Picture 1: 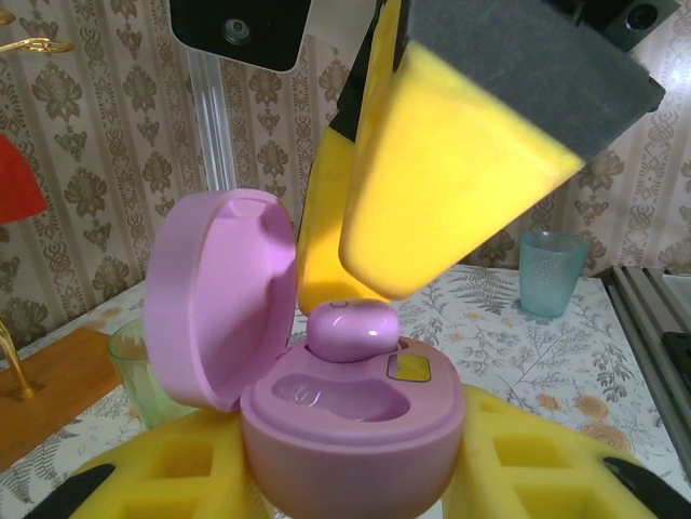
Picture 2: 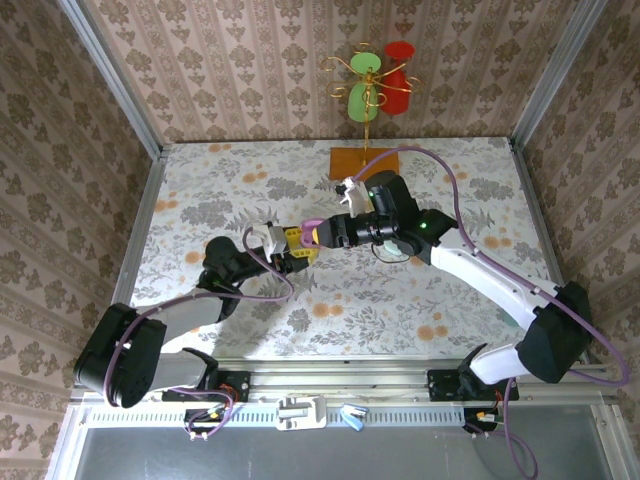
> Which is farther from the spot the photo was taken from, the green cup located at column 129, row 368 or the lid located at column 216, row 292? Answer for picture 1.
the green cup
